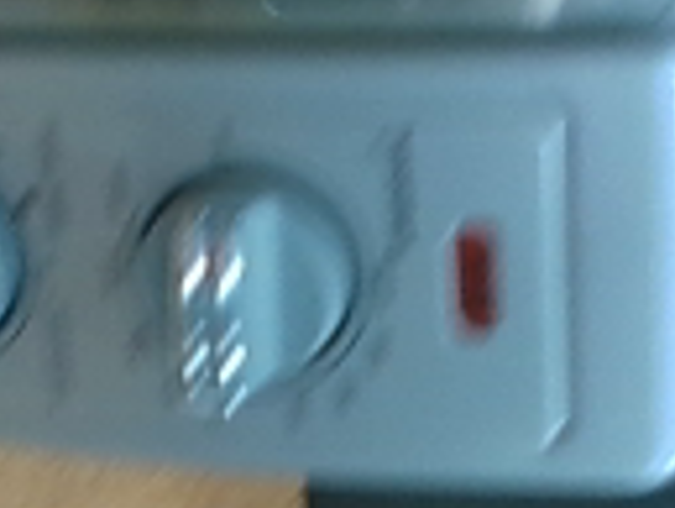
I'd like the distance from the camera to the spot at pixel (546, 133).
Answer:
25.3 cm
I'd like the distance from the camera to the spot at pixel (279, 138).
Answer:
26.1 cm
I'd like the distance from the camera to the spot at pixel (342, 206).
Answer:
26.2 cm
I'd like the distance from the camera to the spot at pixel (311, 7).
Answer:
26.1 cm
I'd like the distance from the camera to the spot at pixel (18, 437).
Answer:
29.4 cm
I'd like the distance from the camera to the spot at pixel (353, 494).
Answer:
69.9 cm
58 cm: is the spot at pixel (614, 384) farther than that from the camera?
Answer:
Nope
